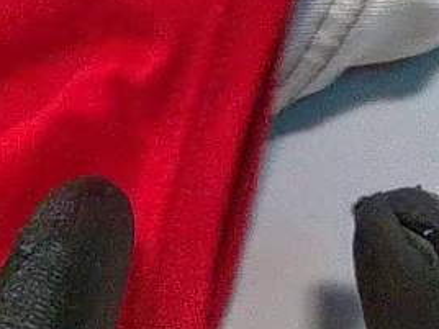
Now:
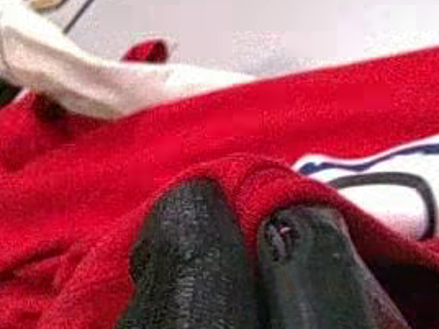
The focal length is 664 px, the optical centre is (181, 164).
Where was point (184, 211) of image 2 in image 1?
on the gripper
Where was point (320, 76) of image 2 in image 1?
out of view
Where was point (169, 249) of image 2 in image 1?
on the gripper
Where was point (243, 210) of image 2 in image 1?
on the gripper
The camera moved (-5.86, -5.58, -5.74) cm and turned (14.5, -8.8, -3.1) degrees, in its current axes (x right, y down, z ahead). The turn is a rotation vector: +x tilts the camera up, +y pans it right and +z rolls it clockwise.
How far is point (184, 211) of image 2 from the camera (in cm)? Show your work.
In image 1: it moves with the camera, so can't triangulate
Depth by eye ≈ 7.9 cm
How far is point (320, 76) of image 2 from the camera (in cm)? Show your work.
In image 1: out of view, so can't triangulate
Depth by eye ≈ 26.3 cm
